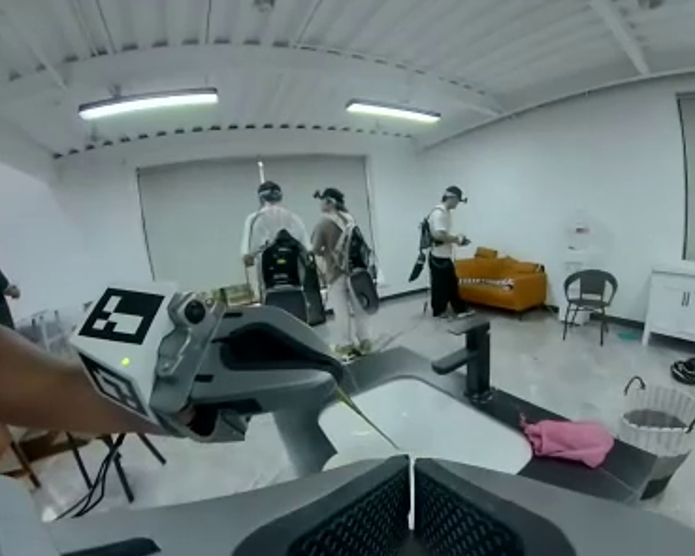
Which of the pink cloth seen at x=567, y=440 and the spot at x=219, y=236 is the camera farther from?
Of the pink cloth seen at x=567, y=440 and the spot at x=219, y=236, the camera is farther from the spot at x=219, y=236.
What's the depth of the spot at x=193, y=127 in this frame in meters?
The spot at x=193, y=127 sits 3.43 m from the camera.
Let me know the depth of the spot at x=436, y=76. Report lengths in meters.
The distance from the camera to the spot at x=436, y=76 is 2.71 m.
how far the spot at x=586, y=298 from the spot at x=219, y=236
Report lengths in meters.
The distance separating the spot at x=586, y=298 and the spot at x=219, y=236 is roughly 4.64 m.
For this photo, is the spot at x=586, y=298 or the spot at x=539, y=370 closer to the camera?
Depth-wise, of the spot at x=586, y=298 and the spot at x=539, y=370, the nearer is the spot at x=539, y=370.
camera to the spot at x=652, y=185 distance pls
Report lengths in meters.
The estimated depth of the spot at x=652, y=185 from the camera is 1.81 m.
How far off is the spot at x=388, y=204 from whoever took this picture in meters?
The spot at x=388, y=204 lies at roughly 4.75 m from the camera.
